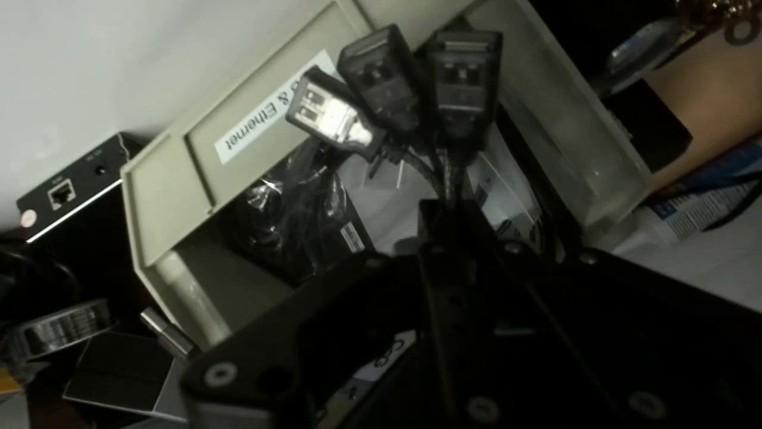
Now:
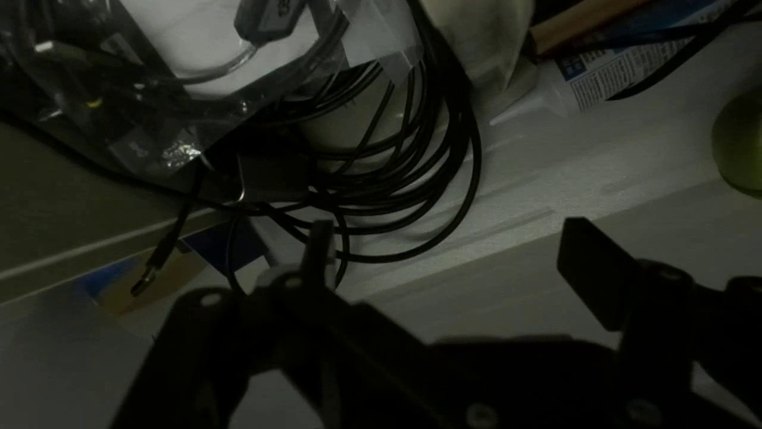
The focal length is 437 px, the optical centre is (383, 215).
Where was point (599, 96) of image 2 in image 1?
[694, 229]
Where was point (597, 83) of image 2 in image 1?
[690, 219]
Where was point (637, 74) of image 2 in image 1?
[721, 210]
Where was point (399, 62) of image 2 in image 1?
[525, 220]
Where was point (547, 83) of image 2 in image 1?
[647, 223]
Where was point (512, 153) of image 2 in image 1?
hidden
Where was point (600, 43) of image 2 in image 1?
[683, 191]
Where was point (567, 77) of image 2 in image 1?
[662, 217]
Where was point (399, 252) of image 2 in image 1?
hidden
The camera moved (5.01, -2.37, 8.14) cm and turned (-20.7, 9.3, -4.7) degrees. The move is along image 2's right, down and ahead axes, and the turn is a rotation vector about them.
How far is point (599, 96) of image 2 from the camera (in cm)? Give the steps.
Same point in image 1: (694, 229)
Lens distortion: small
Without the rotation = (694, 229) rotated by (20.7, -9.3, 4.7) degrees = (612, 94)
Parallax in x = 612 - 599 = 13 px
Pixels from centre = 612 - 383 = 229 px
Depth = (focal length * move right - pixels from centre * move ahead) / parallax = (437 * 5.01 - 229 * 8.14) / 13 = (2189.37 - 1864.06) / 13 = 325.31 / 13 = 25.0 cm
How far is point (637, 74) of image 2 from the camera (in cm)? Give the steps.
Same point in image 1: (721, 210)
Lens distortion: small
Without the rotation = (721, 210) rotated by (20.7, -9.3, 4.7) degrees = (640, 78)
Parallax in y = 78 - 74 = 4 px, too small to triangulate
Depth by eye ≈ 25.2 cm
